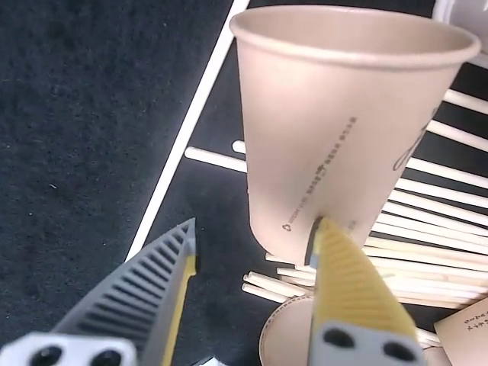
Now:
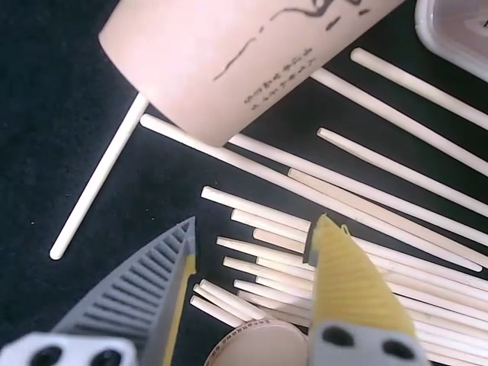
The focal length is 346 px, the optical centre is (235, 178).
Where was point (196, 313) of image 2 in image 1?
[248, 296]
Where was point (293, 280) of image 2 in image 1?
hidden
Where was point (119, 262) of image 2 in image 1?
hidden
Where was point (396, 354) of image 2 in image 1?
on the gripper
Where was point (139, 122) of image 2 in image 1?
[183, 154]
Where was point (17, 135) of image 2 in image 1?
[80, 179]
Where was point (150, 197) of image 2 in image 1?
[199, 214]
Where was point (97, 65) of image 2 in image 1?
[138, 115]
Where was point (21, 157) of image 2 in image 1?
[87, 196]
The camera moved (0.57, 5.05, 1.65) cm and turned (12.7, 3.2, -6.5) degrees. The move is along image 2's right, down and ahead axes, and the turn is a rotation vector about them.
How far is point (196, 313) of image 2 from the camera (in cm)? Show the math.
Same point in image 1: (248, 296)
Lens distortion: small
Corrected for the turn = (248, 296) rotated by (-12.7, -3.2, 6.5) degrees = (209, 390)
Parallax in y = 390 - 313 = 77 px
Pixels from centre = 390 - 178 = 212 px
Depth = (focal length * move down - pixels from centre * move ahead) / parallax = (346 * 5.05 - 212 * 1.65) / 77 = (1747.3 - 349.8) / 77 = 1397.5 / 77 = 18.1 cm
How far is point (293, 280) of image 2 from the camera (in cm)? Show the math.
Same point in image 1: hidden, so can't triangulate
Depth ≈ 18.2 cm
